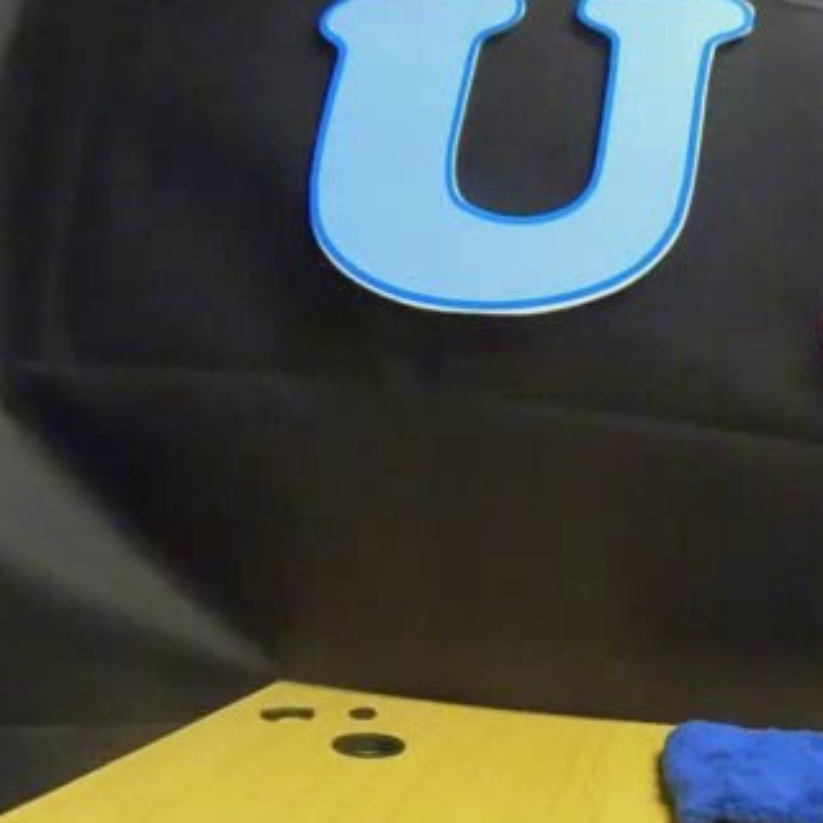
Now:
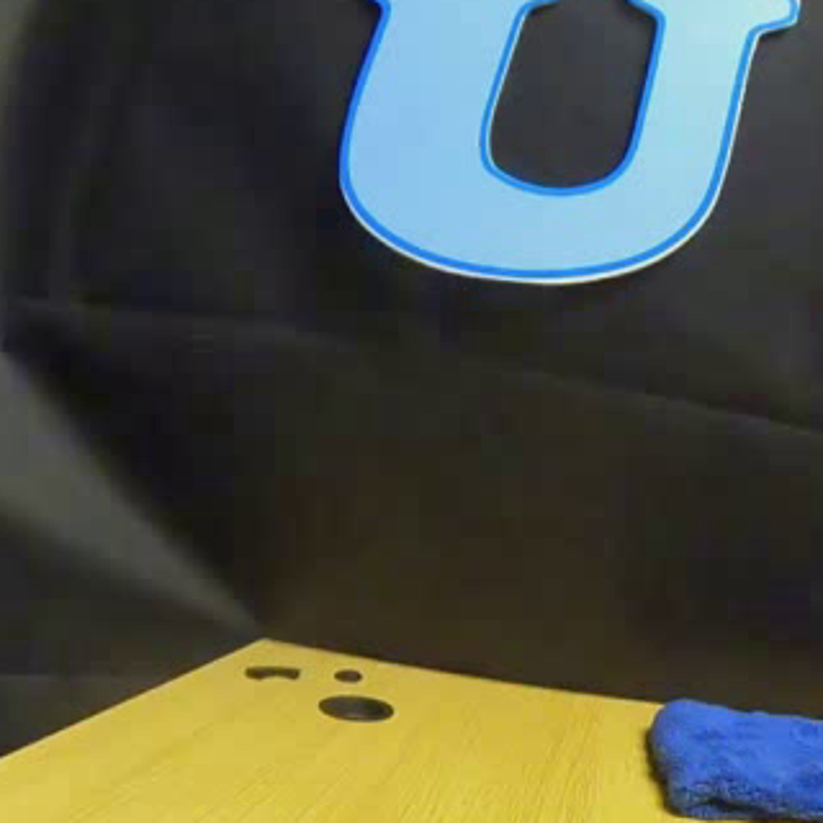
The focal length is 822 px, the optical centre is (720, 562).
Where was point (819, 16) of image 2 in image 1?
[774, 22]
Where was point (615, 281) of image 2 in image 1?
[593, 305]
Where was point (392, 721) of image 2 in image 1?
[404, 755]
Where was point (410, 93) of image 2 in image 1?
[373, 132]
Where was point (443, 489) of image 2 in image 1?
[441, 523]
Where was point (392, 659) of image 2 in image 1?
[405, 695]
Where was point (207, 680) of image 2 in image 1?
[223, 723]
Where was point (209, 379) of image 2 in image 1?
[204, 427]
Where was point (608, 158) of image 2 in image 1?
[574, 182]
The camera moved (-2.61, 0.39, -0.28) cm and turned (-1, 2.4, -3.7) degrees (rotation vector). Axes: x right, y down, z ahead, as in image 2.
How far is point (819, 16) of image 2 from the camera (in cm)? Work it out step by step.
In image 1: (774, 22)
Lens distortion: too large to triangulate
Depth ≈ 51.5 cm
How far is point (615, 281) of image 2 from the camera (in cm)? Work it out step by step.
In image 1: (593, 305)
Lens distortion: too large to triangulate
Depth ≈ 55.5 cm
